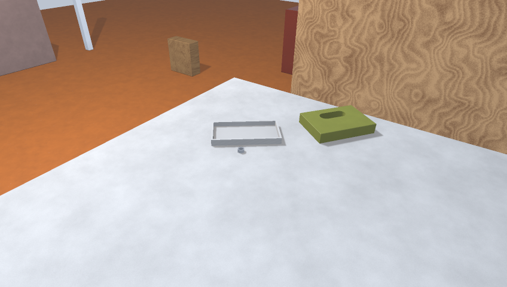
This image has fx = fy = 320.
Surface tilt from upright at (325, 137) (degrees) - 0 degrees
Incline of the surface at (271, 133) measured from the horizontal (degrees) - 0 degrees
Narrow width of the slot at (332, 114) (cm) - 2 cm
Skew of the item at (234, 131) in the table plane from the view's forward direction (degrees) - 85 degrees
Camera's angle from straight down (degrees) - 57 degrees
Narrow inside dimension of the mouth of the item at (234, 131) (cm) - 5 cm
